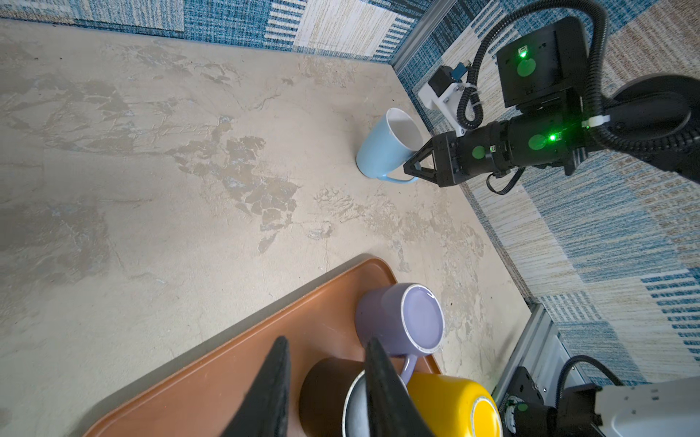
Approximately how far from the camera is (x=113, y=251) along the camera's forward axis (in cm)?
24.9

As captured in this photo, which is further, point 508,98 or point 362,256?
point 362,256

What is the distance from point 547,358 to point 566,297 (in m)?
0.141

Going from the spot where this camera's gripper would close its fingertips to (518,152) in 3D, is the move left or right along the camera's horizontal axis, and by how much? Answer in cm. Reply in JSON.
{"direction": "right", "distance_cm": 20.7}

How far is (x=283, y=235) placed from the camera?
0.345 metres

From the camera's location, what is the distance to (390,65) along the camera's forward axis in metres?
0.742

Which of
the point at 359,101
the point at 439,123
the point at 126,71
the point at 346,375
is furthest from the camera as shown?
the point at 439,123

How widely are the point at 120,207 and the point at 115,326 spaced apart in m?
0.114

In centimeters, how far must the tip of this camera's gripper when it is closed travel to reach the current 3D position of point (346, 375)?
17.1

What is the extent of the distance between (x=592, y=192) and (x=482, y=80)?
1.069ft

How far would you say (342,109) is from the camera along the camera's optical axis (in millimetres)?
516

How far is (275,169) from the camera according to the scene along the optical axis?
379 mm

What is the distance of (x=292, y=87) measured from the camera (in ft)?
1.529

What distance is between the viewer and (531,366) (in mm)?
505

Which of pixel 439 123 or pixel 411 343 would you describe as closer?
pixel 411 343

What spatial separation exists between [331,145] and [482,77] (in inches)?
17.17

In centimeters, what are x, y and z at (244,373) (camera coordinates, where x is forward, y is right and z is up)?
(26.2, -9.7, -16.3)

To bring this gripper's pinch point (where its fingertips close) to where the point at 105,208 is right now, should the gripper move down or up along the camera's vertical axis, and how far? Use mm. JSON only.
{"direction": "up", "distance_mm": 53}

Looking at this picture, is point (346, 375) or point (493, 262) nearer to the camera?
point (346, 375)

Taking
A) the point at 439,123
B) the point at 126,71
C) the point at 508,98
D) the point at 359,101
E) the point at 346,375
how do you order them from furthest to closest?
the point at 439,123, the point at 359,101, the point at 126,71, the point at 508,98, the point at 346,375

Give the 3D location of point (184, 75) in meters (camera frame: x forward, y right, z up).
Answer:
(0.363, -0.224, 0.188)

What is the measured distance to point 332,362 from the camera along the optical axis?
28.0 centimetres

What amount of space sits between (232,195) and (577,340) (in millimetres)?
824

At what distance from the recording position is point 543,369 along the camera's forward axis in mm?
520

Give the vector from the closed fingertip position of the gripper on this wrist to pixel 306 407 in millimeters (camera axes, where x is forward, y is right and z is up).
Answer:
(168, -31, -146)

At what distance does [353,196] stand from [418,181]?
19.9 cm

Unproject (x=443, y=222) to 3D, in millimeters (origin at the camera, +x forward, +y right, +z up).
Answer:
(542, 239, -23)
